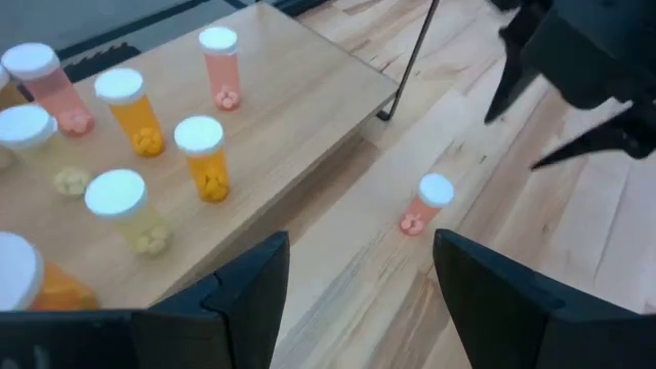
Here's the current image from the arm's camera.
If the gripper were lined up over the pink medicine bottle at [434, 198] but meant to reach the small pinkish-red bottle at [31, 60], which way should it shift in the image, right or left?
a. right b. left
b.
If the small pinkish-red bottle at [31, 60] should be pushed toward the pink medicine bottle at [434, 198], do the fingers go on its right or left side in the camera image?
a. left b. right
a.
